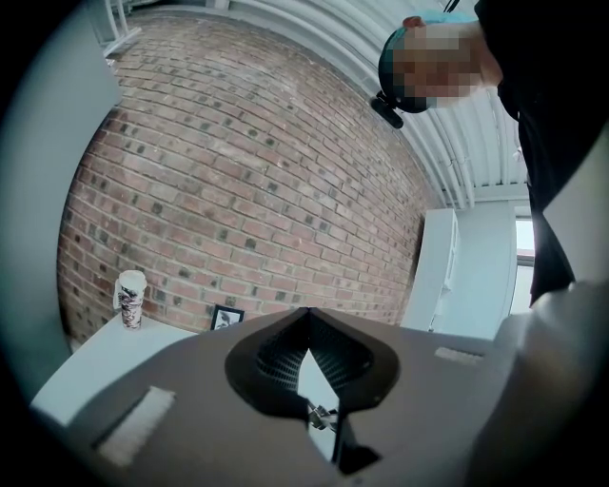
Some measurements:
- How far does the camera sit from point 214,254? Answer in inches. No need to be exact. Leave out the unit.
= 18
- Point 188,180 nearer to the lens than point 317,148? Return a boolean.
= True
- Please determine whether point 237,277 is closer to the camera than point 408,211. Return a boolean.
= True
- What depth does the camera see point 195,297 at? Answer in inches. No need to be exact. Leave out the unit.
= 17
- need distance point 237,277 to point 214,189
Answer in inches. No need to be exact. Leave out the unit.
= 13
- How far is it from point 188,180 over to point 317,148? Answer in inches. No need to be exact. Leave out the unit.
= 22
